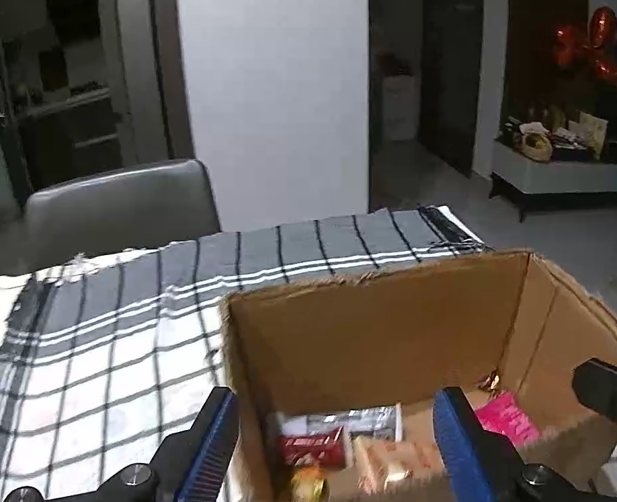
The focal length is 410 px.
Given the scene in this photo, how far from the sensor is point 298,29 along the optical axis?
3.879ft

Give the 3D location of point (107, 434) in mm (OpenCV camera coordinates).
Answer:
(-195, 168, 331)

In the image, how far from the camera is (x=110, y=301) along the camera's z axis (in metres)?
0.517

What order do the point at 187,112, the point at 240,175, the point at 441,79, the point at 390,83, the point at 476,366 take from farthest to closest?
the point at 390,83 > the point at 441,79 > the point at 240,175 > the point at 187,112 > the point at 476,366

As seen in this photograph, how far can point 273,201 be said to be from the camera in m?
1.474

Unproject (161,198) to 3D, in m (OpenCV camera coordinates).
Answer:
(-0.248, -0.092, 0.666)

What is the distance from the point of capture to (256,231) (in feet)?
2.137

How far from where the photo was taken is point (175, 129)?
4.194 feet

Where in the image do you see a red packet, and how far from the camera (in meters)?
[314,447], 0.286 meters

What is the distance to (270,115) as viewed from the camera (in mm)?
1315

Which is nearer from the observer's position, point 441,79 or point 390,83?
point 441,79

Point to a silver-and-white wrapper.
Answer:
(362, 422)

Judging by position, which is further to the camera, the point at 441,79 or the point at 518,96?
the point at 441,79

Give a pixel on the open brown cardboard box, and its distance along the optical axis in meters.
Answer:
[375, 330], 0.286 meters

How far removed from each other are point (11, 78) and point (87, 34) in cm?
79.5

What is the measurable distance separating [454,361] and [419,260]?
248mm

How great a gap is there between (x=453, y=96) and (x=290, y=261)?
273.0cm

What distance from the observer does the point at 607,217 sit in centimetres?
221.8

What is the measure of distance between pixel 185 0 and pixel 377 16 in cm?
263.7

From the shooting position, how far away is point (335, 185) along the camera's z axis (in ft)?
4.881

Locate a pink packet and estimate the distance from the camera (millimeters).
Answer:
[510, 422], 293 millimeters

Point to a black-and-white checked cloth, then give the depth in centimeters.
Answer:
[105, 363], 41.3 centimeters
